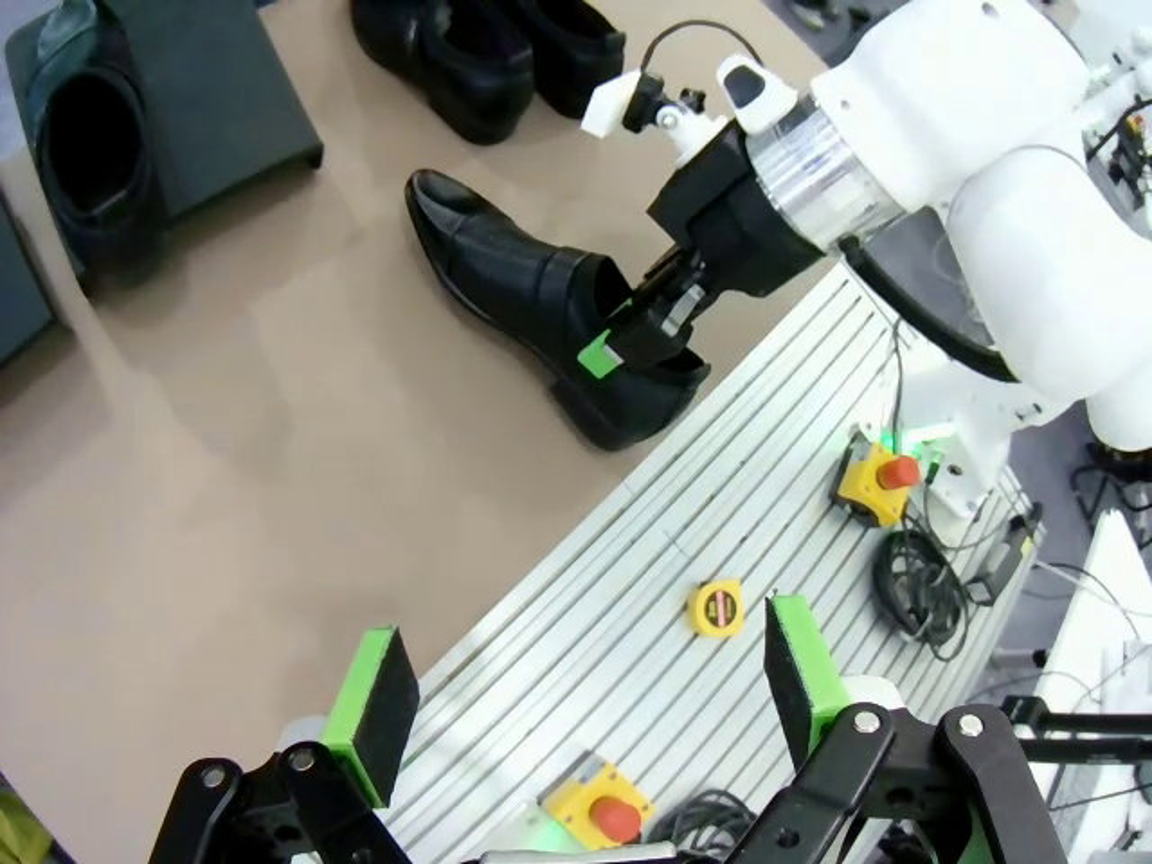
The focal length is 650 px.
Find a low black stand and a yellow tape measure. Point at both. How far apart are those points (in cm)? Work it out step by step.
Low black stand: pixel (254, 92), depth ≈ 40.7 cm
Yellow tape measure: pixel (719, 607), depth ≈ 65.5 cm
Gap across the image ≈ 59.0 cm
Depth gap = 65.5 - 40.7 = 24.8 cm
Straight-line distance = sqrt(gap across the image^2 + depth gap^2) = sqrt(59.0^2 + 24.8^2) = 64.0 cm
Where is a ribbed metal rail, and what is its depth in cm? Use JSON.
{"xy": [756, 468], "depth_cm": 73.4}
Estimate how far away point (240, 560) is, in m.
0.41
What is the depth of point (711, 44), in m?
0.70
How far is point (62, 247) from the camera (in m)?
0.40
